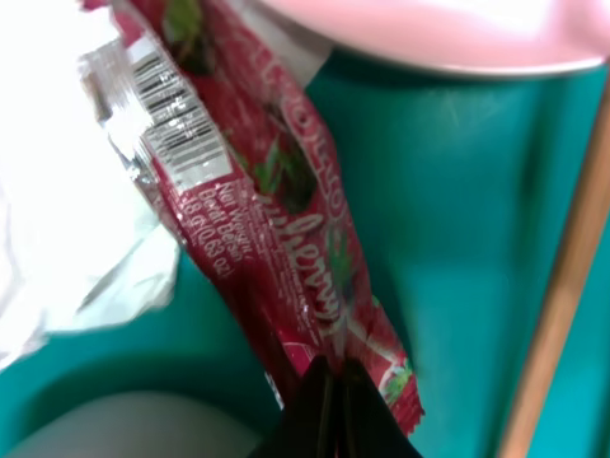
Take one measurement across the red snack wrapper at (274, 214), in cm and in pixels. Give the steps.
True span ≈ 3.6 cm
Opposite edges: (186, 246), (342, 191)
Span in pixels = √((342 - 186)² + (246 - 191)²) = 165 px
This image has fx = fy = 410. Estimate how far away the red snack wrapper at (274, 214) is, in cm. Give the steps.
Distance = focal length × true span / span in pixels = 410 × 3.6 / 165 = 8.9 cm
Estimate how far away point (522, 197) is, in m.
0.111
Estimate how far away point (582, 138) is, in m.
0.105
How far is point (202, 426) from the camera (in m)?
0.124
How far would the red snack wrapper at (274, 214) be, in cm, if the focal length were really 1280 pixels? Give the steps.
Distance = focal length × true span / span in pixels = 1280 × 3.6 / 165 = 27.9 cm
